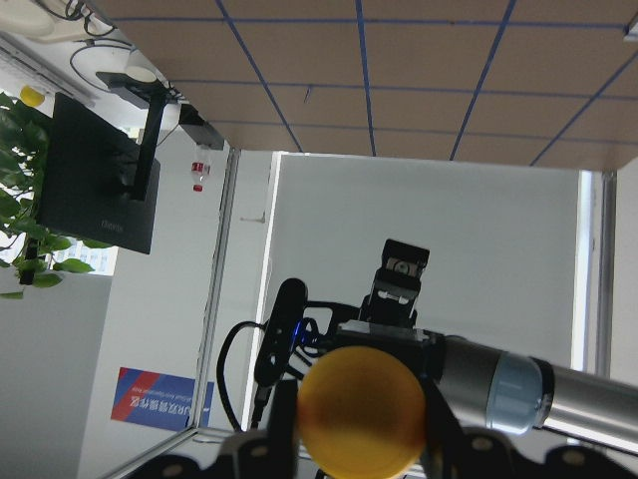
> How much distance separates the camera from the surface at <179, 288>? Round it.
Approx. 267 cm.
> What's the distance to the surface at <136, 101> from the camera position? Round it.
Approx. 136 cm.
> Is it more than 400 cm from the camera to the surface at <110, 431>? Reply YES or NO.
NO.
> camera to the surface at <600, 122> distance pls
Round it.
Approx. 107 cm.
